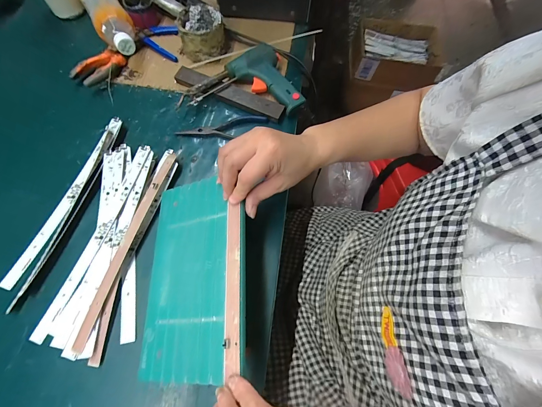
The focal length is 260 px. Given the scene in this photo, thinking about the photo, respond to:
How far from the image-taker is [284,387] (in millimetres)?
387

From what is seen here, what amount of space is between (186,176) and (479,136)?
37.0 cm

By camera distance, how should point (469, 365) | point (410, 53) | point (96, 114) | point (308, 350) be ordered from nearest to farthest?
point (469, 365) < point (308, 350) < point (96, 114) < point (410, 53)

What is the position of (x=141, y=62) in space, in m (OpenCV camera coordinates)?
(-0.247, -0.269, 0.500)

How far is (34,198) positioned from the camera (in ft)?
1.302

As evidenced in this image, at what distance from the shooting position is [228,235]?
0.309 meters

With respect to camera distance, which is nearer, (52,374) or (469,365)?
(469,365)

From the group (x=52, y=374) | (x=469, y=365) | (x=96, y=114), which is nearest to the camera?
(x=469, y=365)

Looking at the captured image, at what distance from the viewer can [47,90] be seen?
1.569 feet

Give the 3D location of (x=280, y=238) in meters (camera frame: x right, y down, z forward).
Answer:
(0.014, 0.051, 0.379)

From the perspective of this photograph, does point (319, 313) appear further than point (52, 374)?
Yes

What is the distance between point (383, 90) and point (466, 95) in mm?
1001

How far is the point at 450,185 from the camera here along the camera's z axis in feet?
0.780

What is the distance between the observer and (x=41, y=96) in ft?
1.553

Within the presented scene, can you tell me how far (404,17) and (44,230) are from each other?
82.82 inches

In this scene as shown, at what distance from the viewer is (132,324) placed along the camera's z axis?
33.0cm

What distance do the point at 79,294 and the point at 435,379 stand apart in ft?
1.319

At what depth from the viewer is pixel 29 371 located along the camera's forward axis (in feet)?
1.022

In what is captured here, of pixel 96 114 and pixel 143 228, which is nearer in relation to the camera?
pixel 143 228

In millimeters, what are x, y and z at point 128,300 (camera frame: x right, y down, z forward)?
(-188, 127, 344)

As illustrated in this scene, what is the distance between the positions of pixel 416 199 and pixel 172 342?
309 mm

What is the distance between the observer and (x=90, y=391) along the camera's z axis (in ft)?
0.999

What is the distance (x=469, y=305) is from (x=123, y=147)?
1.514 feet
